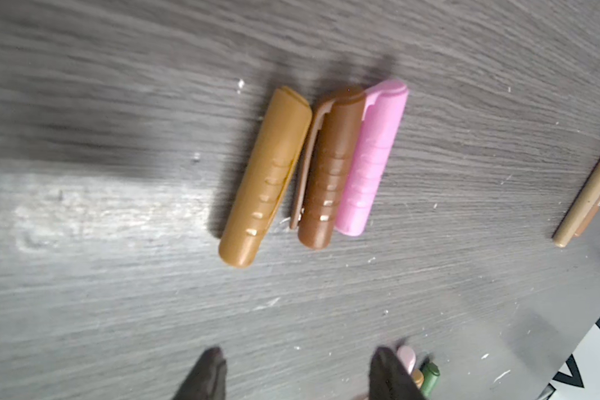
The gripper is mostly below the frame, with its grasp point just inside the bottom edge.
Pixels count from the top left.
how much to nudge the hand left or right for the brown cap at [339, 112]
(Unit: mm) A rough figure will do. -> 16 right
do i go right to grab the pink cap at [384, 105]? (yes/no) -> Yes.
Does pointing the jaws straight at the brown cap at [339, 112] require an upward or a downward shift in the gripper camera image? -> up
